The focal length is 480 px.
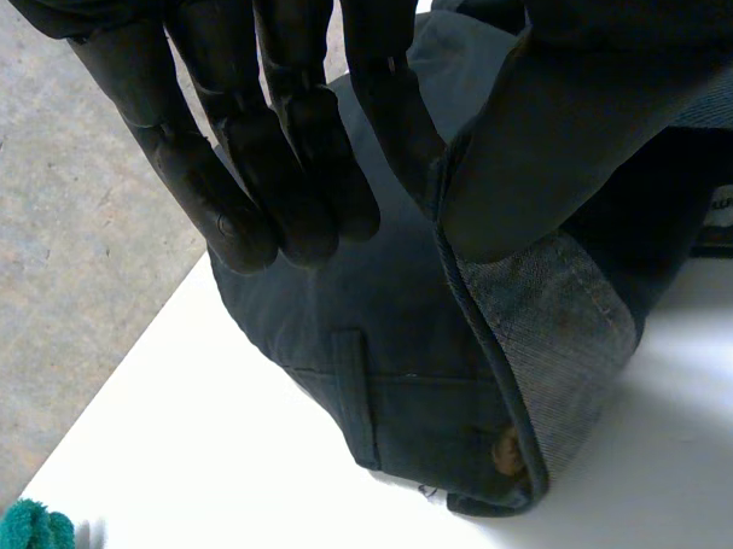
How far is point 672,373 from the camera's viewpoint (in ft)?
0.494

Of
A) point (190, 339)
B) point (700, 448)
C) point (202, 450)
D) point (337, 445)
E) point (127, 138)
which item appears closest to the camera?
point (700, 448)

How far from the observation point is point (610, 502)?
138 mm

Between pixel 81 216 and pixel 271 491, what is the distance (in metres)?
0.502

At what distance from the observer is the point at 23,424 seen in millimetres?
593

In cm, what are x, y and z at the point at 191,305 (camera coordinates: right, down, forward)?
(-20.9, 3.7, 56.1)

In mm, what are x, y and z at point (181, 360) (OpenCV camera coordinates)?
(-184, 86, 469)

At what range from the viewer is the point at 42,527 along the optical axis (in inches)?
11.45

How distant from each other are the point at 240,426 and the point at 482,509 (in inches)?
7.64

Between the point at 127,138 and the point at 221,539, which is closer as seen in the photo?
the point at 221,539

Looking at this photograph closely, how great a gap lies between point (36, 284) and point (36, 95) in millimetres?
226

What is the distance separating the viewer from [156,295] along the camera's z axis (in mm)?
659

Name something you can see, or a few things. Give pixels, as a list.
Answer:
- waistband (553, 330)

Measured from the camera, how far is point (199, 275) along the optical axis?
2.021ft

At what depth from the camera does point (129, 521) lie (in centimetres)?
33.6

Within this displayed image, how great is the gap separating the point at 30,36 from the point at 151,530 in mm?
556

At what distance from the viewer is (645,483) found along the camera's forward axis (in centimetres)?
13.6

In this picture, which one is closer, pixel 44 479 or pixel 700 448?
pixel 700 448
